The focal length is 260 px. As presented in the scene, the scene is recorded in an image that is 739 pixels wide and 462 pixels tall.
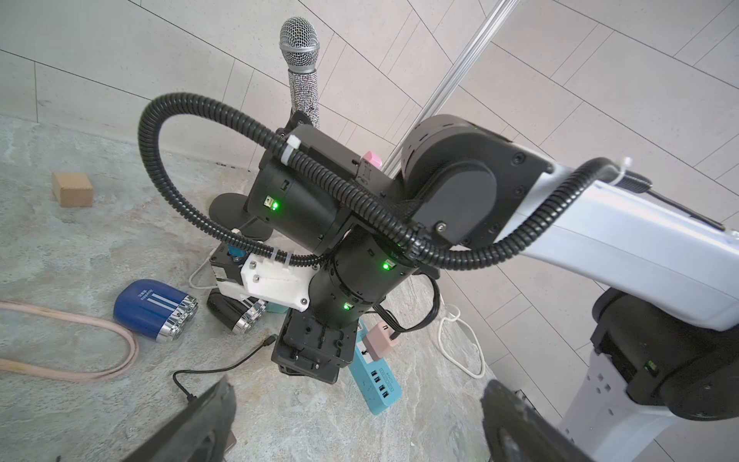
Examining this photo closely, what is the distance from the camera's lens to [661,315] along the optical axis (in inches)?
8.71

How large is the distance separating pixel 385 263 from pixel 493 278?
71.1cm

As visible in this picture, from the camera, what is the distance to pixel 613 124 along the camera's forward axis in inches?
23.52

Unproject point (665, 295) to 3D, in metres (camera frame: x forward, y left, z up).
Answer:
(0.179, -0.213, -0.034)

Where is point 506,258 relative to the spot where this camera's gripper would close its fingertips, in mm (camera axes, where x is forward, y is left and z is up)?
(46, -81, 42)

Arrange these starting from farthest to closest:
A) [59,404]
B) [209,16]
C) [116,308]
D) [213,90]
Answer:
[213,90] → [209,16] → [116,308] → [59,404]

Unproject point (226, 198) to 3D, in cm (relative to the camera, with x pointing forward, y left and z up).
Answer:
(48.2, 24.6, 7.7)

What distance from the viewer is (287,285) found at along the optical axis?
0.755 feet

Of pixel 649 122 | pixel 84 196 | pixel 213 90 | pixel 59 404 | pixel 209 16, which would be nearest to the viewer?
pixel 59 404

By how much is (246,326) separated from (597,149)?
32.64 inches

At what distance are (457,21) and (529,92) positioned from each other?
26.8 centimetres

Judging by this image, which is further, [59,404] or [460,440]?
[460,440]

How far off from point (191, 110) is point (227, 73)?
455 mm

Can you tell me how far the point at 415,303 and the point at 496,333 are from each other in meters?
0.297

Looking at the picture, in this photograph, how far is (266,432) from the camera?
289 millimetres

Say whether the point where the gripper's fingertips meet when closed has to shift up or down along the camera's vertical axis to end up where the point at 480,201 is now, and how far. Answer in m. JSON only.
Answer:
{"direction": "up", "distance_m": 0.072}

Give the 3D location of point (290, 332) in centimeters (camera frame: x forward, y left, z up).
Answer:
(22.3, 5.9, -7.3)

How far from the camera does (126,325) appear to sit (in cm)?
26.9

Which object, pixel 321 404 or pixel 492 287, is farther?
pixel 492 287

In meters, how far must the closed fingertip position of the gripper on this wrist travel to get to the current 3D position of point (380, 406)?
0.337

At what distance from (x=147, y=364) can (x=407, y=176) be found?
1.024ft

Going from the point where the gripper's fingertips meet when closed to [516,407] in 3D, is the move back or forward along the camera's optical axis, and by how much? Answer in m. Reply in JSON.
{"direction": "back", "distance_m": 0.019}

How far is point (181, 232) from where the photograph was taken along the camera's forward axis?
39.5 centimetres

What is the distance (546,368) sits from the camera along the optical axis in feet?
2.240

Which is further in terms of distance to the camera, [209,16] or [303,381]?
[209,16]

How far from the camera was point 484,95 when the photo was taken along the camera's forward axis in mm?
789

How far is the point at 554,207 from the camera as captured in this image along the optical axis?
137 mm
